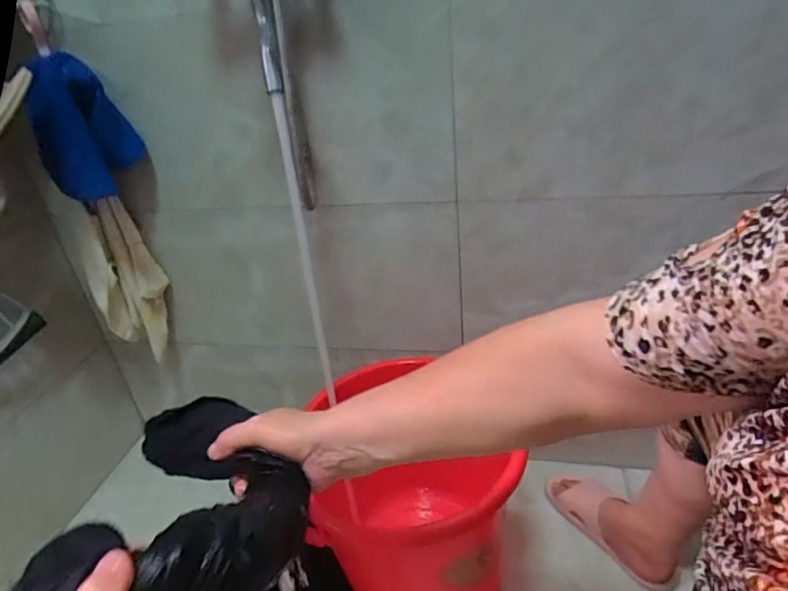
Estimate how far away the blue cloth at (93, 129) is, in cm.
82.6
